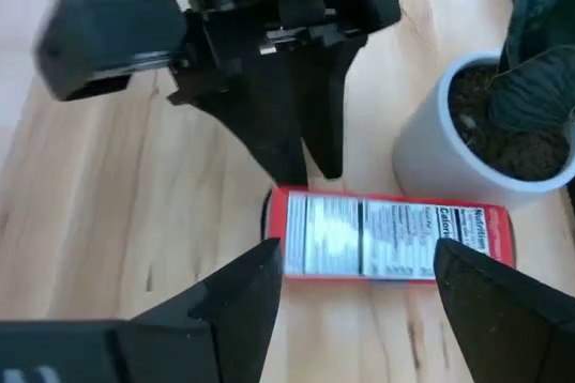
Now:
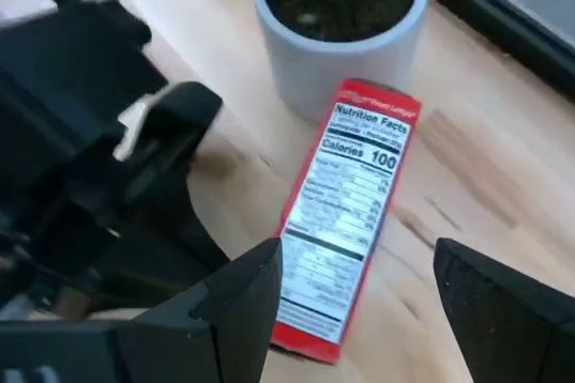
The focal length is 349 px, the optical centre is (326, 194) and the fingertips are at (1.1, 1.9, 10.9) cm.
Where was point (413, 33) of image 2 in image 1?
[532, 196]
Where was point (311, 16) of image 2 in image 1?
[472, 122]
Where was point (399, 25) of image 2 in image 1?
[530, 183]
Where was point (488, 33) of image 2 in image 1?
out of view
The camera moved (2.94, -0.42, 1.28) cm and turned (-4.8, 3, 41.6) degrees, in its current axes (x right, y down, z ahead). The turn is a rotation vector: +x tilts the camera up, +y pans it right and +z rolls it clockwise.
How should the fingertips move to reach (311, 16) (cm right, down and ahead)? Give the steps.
Same point in image 1: (472, 122)
Lens distortion: small
With the camera's turn undone = (472, 122) rotated by (4.8, -3, -41.6) degrees = (361, 20)
Shift in x = 361 - 311 = 50 px
Pixels from centre = 361 - 326 = 35 px
Depth = (focal length * move right - pixels from centre * move ahead) / shift = (349 * 2.94 - 35 * 1.28) / 50 = (1026.06 - 44.8) / 50 = 981.26 / 50 = 19.6 cm
Right of the camera = (x - centre x) * depth / focal length = (311 - 326) * 19.6 / 349 = -0.8 cm
Down from the camera = (y - centre y) * depth / focal length = (16 - 194) * 19.6 / 349 = -10.0 cm
Offset = (right, down, depth) - fingertips = (-0.8, -10.0, 19.6) - (1.1, 1.9, 10.9) = (-1.9, -11.9, 8.7) cm
Between the fingers? no
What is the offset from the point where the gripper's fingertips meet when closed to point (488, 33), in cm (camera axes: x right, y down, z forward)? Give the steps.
Same point in image 1: out of view, so can't triangulate
Estimated depth ~ 26.6 cm
Right of the camera ~ 12.5 cm
Down from the camera ~ -12.4 cm
Offset = (right, down, depth) - fingertips = (12.5, -12.4, 26.6) - (1.1, 1.9, 10.9) = (11.4, -14.3, 15.7) cm
Between the fingers? no
